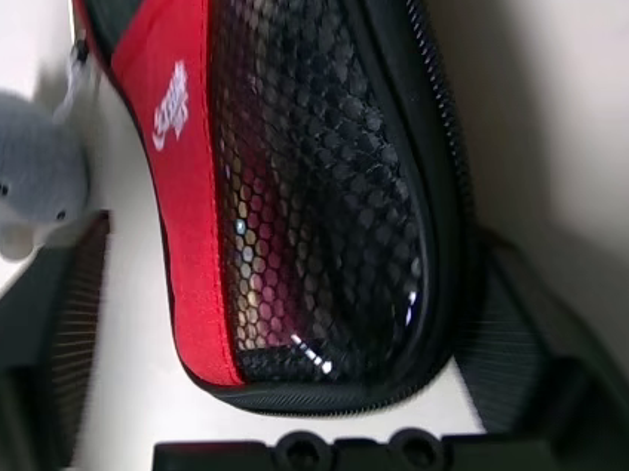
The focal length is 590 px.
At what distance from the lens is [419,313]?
11.3 cm

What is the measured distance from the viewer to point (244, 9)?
0.135m

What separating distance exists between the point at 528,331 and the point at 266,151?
2.79 inches

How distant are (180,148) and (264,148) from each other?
41 mm

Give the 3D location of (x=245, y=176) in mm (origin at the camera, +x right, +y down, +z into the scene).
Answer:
(-17, -15, 144)

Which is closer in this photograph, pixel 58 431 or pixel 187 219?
pixel 58 431

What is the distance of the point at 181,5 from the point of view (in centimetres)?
15.9

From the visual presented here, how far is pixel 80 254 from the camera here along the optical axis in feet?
0.338

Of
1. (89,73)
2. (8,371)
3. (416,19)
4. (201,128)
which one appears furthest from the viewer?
(89,73)

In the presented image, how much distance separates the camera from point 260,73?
0.134 meters

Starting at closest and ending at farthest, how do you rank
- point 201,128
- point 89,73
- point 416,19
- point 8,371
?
point 8,371 < point 416,19 < point 201,128 < point 89,73

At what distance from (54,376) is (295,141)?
0.071m

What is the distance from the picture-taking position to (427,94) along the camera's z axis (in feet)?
0.359

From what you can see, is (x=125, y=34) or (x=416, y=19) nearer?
(x=416, y=19)

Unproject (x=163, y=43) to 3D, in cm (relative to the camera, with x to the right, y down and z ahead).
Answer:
(-4.6, -5.8, 17.0)

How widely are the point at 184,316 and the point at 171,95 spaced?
6.7cm

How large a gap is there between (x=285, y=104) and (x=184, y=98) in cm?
4.5

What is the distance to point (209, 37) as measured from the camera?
14.8 cm

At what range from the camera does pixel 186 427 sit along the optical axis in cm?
23.1

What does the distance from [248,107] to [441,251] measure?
60 millimetres

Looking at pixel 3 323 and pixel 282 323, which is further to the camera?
pixel 282 323

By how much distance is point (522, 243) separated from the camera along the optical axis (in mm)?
120

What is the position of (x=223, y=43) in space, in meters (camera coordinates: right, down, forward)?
(-0.023, -0.049, 0.143)
